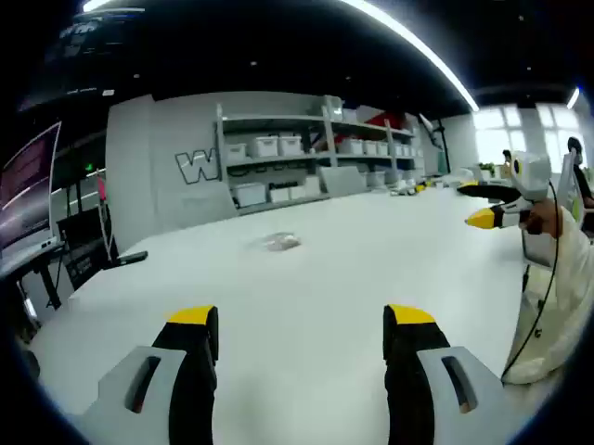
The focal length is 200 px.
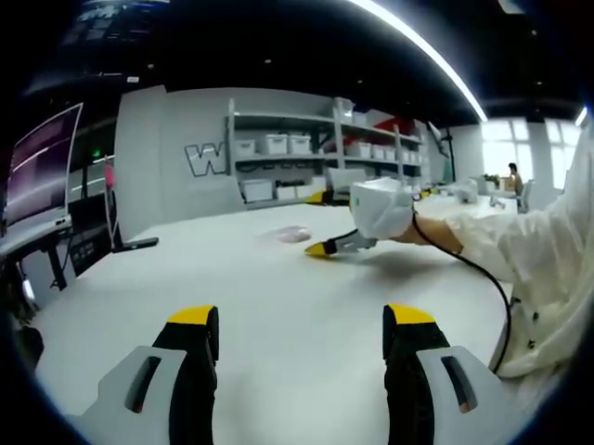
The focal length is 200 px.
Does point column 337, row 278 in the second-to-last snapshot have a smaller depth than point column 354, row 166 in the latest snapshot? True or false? true
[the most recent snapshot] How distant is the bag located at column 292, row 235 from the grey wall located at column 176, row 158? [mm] approximately 2616 millimetres
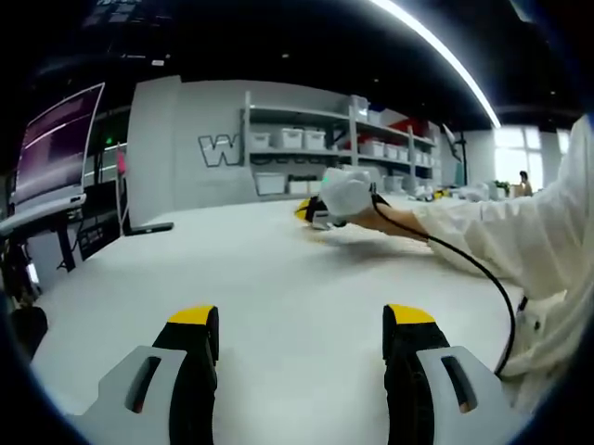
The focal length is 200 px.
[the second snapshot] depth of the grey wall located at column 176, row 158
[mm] approximately 2235 millimetres
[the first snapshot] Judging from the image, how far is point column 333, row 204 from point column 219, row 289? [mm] approximately 925 millimetres
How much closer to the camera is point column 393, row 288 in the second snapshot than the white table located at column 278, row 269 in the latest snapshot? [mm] 51 millimetres
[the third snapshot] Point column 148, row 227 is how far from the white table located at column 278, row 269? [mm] approximately 506 millimetres
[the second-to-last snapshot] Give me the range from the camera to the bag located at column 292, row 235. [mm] approximately 448 millimetres
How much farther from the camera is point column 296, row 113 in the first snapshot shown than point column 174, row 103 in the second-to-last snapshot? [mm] 1005 millimetres
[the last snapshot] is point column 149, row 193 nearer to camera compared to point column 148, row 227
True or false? false
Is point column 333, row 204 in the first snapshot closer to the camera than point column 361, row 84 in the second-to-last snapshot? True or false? true
